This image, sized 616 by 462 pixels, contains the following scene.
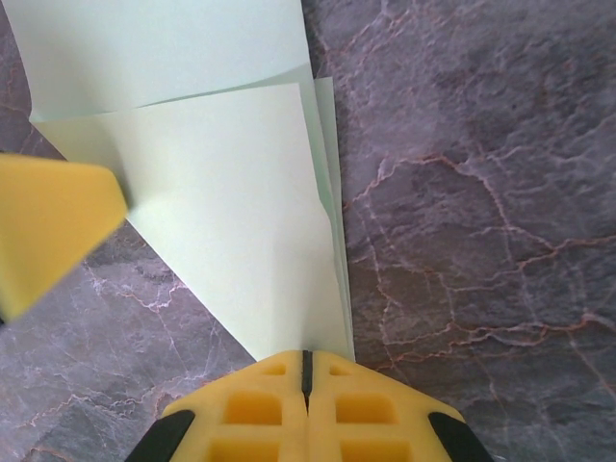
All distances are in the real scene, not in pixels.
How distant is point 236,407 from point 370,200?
4.7 cm

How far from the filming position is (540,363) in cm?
7.0

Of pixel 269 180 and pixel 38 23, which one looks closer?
pixel 269 180

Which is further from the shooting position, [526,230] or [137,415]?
[137,415]

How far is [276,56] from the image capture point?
75 mm

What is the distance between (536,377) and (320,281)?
46 mm

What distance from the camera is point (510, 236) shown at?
66mm

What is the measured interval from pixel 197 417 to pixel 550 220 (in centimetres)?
6.8

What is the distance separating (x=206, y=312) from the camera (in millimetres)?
105

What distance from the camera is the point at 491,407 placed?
7.6 centimetres

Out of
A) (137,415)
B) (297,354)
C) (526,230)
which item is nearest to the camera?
(526,230)

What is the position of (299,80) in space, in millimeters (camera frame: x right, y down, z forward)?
(-2, -29, 75)

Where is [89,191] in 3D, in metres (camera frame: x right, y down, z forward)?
(-0.054, -0.009, 0.091)

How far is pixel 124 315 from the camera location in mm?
122

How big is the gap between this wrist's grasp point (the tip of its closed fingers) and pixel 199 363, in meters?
0.04

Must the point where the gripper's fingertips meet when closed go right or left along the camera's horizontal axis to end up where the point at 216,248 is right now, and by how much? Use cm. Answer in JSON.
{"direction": "left", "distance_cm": 2.5}

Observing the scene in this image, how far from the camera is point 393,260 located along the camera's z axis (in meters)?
0.08

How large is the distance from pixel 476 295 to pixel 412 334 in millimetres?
16

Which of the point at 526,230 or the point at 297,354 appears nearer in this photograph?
the point at 526,230

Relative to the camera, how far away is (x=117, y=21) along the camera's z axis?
0.09m

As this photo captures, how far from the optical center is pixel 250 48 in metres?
0.08

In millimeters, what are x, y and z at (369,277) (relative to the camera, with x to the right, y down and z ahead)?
(12, 11, 80)

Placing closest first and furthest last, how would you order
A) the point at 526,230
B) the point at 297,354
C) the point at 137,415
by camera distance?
1. the point at 526,230
2. the point at 297,354
3. the point at 137,415

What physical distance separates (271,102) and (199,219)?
0.116ft

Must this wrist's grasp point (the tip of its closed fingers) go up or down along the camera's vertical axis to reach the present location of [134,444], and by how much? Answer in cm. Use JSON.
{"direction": "down", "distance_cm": 4.7}

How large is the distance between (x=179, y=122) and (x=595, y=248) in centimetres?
8.8

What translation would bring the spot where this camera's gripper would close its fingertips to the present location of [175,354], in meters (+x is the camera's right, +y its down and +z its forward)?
(-0.043, 0.004, 0.023)
